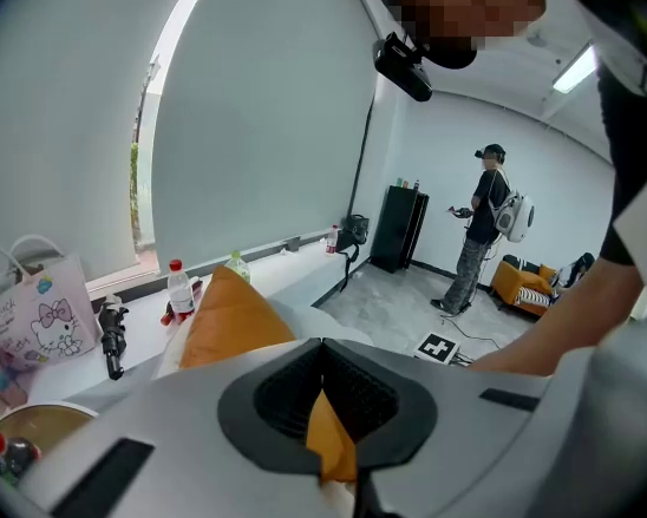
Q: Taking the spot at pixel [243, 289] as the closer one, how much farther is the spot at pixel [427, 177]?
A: About 72.8 inches
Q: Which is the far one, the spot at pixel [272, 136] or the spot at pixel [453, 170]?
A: The spot at pixel [453, 170]
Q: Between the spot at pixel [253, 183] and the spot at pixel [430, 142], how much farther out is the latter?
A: About 51.6 inches
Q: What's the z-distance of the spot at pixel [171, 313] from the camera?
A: About 17.2 inches
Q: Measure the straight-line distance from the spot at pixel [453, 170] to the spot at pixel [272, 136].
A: About 98.8 inches
